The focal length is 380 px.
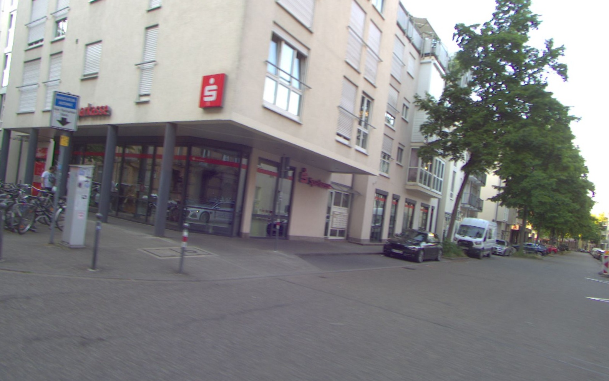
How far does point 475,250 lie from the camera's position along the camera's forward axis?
2508 cm

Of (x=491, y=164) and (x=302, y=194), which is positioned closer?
(x=302, y=194)

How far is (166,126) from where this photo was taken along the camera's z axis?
1096 centimetres

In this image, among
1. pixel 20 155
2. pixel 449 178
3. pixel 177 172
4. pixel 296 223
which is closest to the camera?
pixel 177 172

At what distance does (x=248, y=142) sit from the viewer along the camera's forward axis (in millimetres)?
12782

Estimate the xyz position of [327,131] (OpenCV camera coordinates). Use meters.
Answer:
(0.79, -1.94, 13.20)

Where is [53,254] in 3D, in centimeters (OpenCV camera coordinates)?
(-480, 119, 718)

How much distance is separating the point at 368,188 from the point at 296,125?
386 inches

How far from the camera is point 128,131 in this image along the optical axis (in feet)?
45.7

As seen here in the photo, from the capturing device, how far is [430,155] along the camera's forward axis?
2217cm

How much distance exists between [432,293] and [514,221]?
193ft

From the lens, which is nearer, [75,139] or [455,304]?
[455,304]

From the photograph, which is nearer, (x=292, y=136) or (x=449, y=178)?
(x=292, y=136)

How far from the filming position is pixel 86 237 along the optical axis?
9293 millimetres

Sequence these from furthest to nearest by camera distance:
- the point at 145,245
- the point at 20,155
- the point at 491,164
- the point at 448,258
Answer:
the point at 20,155 → the point at 448,258 → the point at 491,164 → the point at 145,245

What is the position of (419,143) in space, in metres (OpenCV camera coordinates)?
(7.58, -2.95, 25.29)

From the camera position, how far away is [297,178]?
52.7 feet

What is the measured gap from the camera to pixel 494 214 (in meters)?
49.6

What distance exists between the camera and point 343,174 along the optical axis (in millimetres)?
20089

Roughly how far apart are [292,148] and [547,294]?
358 inches

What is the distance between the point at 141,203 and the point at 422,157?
15.2 metres

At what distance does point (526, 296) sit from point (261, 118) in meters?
8.67

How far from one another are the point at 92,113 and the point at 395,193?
55.7 ft
